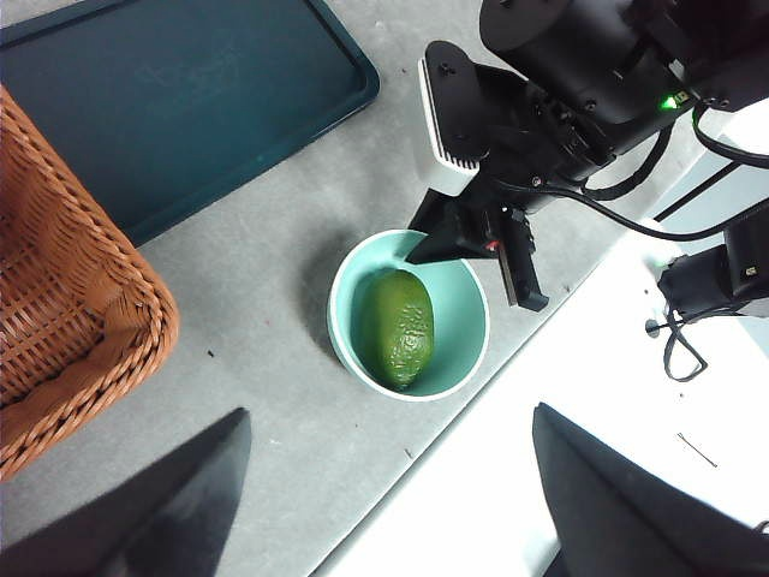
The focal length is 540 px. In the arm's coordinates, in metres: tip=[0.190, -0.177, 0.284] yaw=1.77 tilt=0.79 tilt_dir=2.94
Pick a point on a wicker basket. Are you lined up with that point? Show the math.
Wicker basket: at (89, 319)
Where the gripper would land if lowered straight down: (248, 467)
Gap right in the picture ≈ -0.104 m
Gap up in the picture ≈ 0.083 m
Picture right, in the arm's axes = (cos(yaw), sin(yaw)) = (cos(1.77), sin(1.77)) = (-0.198, 0.980)
Picture up, in the arm's axes = (-sin(yaw), cos(yaw)) = (-0.980, -0.198)
Move = gap right × picture right + gap up × picture up = -0.104 × (-0.198, 0.980) + 0.083 × (-0.980, -0.198) = (-0.061, -0.118) m
Goal = tip + move = (0.190, -0.177) + (-0.061, -0.118) = (0.129, -0.295) m
Length of the move = √((-0.061)² + (-0.118)²) = 0.133 m
Lined up (within 0.02 m)? 0.133 ≥ 0.02, so no
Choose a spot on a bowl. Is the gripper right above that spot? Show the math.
Bowl: at (460, 307)
Where the gripper would land if lowered straight down: (248, 467)
Gap right in the picture ≈ 0.142 m
Gap up in the picture ≈ 0.114 m
Picture right, in the arm's axes = (cos(yaw), sin(yaw)) = (cos(1.77), sin(1.77)) = (-0.198, 0.980)
Picture up, in the arm's axes = (-sin(yaw), cos(yaw)) = (-0.980, -0.198)
Move = gap right × picture right + gap up × picture up = 0.142 × (-0.198, 0.980) + 0.114 × (-0.980, -0.198) = (-0.140, 0.117) m
Goal = tip + move = (0.190, -0.177) + (-0.140, 0.117) = (0.050, -0.060) m
Length of the move = √((-0.140)² + 0.117²) = 0.182 m
Lined up (within 0.02 m)? 0.182 ≥ 0.02, so no
